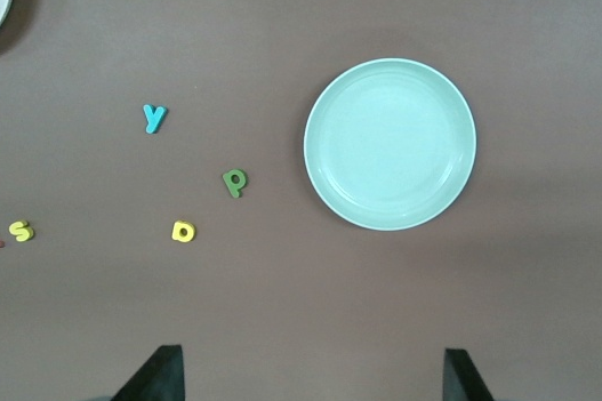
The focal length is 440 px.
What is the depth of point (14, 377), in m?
0.594
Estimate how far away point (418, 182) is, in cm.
53.9
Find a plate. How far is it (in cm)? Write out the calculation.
Pixel: (391, 129)
Opposite edges: (390, 58), (390, 230)
Apparent span = 230 - 58 = 172 px
True span ≈ 19.9 cm
Depth = focal length * true span / apparent span = 440 * 19.9 / 172 = 50.9 cm
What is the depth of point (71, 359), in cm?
59.0
